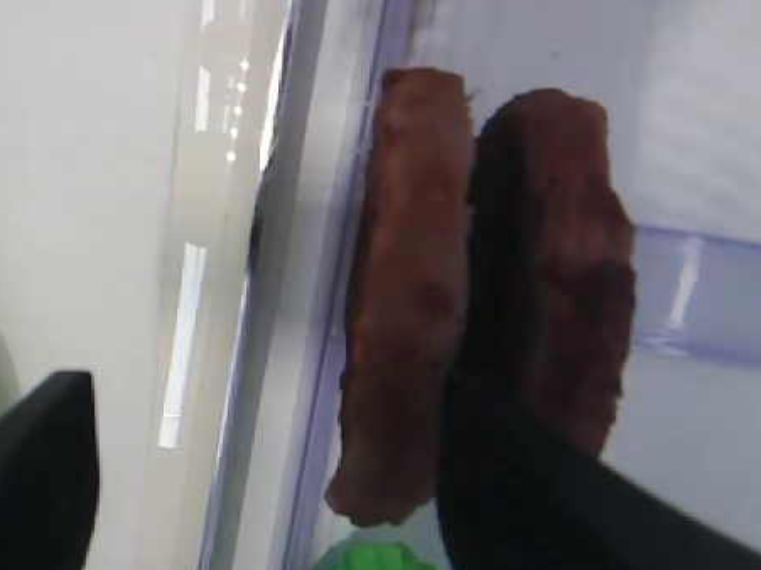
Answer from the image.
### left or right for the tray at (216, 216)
Left

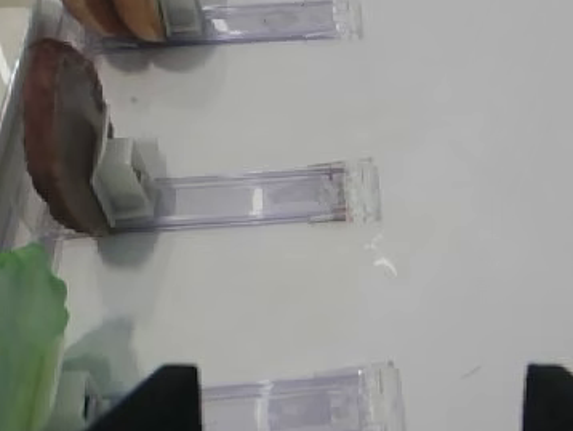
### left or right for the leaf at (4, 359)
Left

